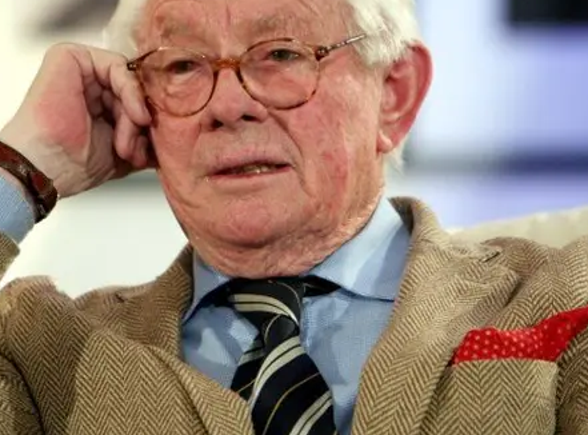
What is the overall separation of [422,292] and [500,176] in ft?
14.1

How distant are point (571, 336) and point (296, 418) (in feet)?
1.27

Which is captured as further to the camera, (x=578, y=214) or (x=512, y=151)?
(x=512, y=151)

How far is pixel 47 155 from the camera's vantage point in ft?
14.1

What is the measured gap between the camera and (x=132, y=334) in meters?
4.29

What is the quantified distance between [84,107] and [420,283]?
2.24ft

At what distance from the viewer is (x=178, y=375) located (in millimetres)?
3970

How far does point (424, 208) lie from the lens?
14.8ft

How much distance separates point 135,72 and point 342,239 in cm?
43

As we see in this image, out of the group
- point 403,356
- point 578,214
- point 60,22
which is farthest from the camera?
point 60,22

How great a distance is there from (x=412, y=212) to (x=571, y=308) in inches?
27.0

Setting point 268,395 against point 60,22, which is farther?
point 60,22

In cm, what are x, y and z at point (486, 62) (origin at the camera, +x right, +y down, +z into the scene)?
(55, -45, 831)

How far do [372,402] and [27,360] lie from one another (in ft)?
2.23

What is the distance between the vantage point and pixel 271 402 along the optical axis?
397 cm

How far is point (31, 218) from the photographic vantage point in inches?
161

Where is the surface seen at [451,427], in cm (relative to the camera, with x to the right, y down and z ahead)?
(20, 27, 376)

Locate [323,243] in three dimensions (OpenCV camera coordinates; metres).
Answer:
(0.04, 0.04, 4.37)

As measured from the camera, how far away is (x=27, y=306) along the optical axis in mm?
4328

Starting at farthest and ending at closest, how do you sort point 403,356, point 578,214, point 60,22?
point 60,22, point 578,214, point 403,356

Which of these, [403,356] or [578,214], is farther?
[578,214]

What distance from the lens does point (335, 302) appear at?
4.27 metres

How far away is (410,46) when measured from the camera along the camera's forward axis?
4633mm
